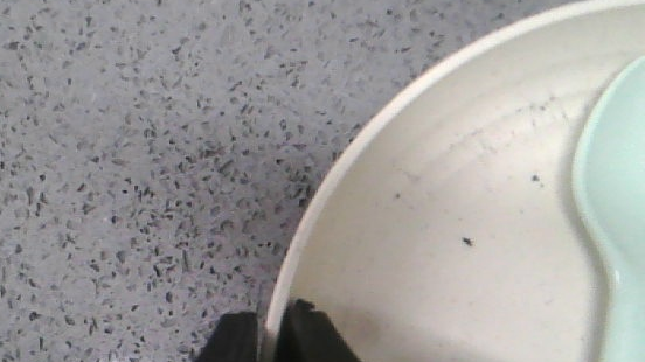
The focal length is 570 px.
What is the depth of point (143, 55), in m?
0.166
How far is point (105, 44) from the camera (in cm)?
16.8
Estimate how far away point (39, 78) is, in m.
0.167
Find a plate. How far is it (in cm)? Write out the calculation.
Location: (441, 246)
Edge pixels: (321, 184), (588, 241)
Size in pixels = √((588 − 321)² + (241 − 184)²) = 273 px
Real size ≈ 7.0 cm
Depth = focal length × real size / size in pixels = 570 × 7.0 / 273 = 14.6 cm
